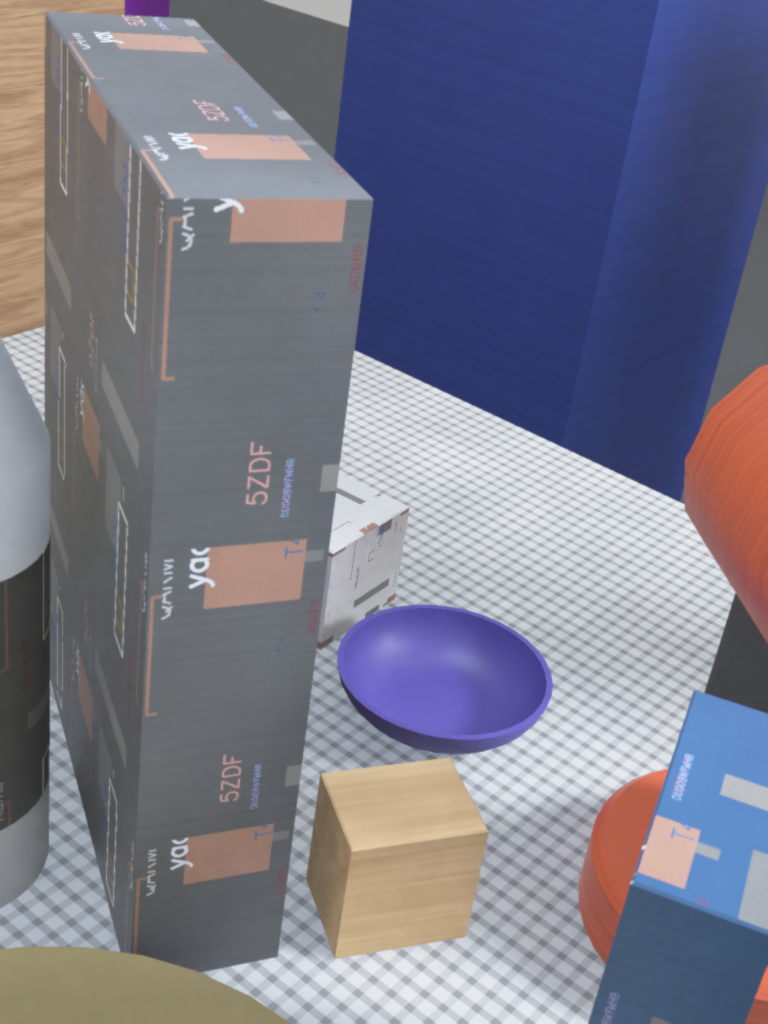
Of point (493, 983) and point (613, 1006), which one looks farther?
point (493, 983)

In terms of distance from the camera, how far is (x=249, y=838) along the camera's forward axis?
0.48 m

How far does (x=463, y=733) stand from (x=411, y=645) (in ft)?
0.20

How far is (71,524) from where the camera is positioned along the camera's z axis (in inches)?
21.48

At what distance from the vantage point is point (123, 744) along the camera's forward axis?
1.554 ft

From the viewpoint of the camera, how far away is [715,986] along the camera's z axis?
346mm

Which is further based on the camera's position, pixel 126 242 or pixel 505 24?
pixel 505 24

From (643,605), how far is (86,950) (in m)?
0.39

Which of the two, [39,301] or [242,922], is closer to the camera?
[242,922]

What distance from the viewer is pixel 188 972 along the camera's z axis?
483mm

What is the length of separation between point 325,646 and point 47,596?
9.10 inches

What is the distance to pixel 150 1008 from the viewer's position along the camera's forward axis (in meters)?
0.47

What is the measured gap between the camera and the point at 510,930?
0.55 m

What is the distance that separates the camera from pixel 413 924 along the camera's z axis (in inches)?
20.82

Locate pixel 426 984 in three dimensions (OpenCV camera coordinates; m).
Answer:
(0.016, 0.179, 0.521)

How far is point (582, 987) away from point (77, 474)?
27.5 centimetres

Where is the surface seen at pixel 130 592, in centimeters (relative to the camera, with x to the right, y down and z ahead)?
(-8.1, 2.6, 44.0)
